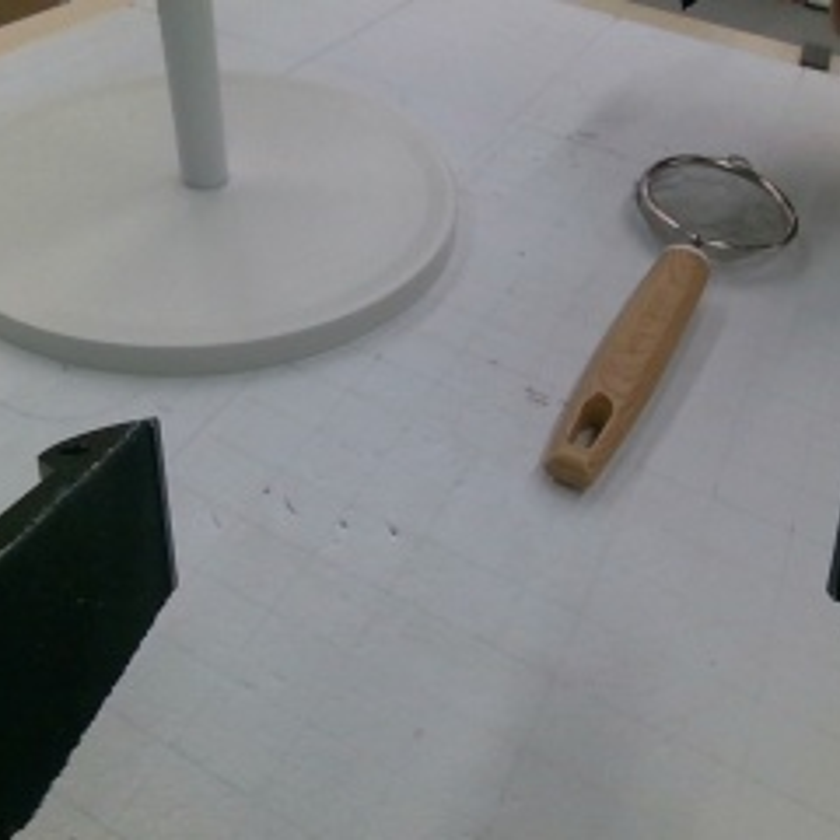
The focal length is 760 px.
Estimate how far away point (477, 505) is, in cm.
22.8
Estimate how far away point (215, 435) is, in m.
0.237
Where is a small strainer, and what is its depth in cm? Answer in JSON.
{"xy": [719, 211], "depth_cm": 35.9}
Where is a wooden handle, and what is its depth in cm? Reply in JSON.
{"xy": [621, 376], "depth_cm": 24.8}
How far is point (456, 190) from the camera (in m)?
0.331
